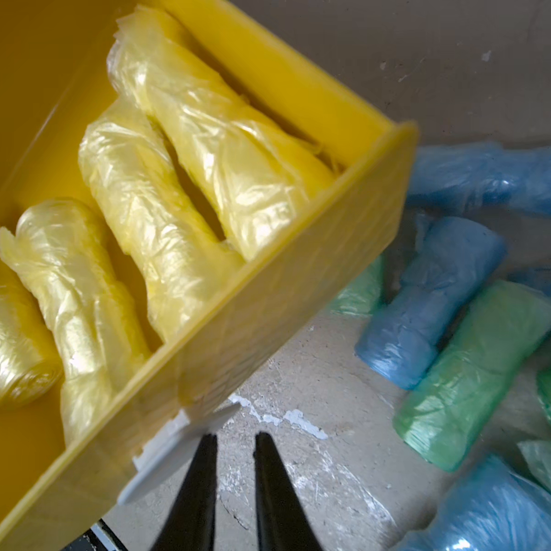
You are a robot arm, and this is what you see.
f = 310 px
Which is closer to where the photo was taken from, the green roll located at (444, 414) or the yellow roll located at (58, 257)?
The yellow roll.
The green roll located at (444, 414) — how long is it? Round it.
11cm.
